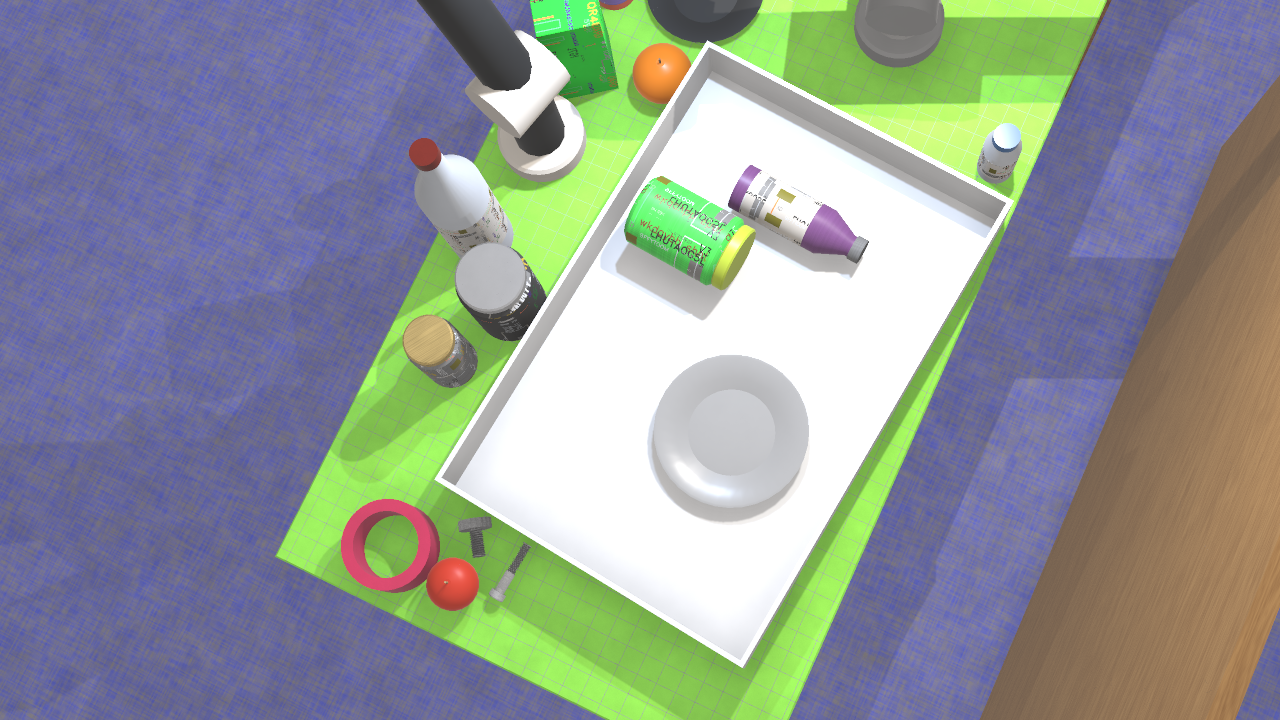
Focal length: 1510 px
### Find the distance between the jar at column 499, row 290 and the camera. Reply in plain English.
The jar at column 499, row 290 has a depth from the camera of 166 centimetres.

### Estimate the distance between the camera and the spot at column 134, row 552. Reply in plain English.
The camera sees the spot at column 134, row 552 at a depth of 266 centimetres.

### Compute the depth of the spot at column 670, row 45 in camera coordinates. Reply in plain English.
In this image, the depth of the spot at column 670, row 45 is roughly 179 centimetres.

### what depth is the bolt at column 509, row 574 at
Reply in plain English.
Measured from the camera, the bolt at column 509, row 574 is 172 centimetres away.

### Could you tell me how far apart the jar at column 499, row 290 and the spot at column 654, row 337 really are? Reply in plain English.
The segment joining the jar at column 499, row 290 and the spot at column 654, row 337 has a length of 21 centimetres.

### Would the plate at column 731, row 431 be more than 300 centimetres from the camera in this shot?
no

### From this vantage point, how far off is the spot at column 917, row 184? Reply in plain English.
The distance from the camera to the spot at column 917, row 184 is 178 centimetres.

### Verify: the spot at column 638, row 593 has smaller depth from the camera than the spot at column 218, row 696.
yes

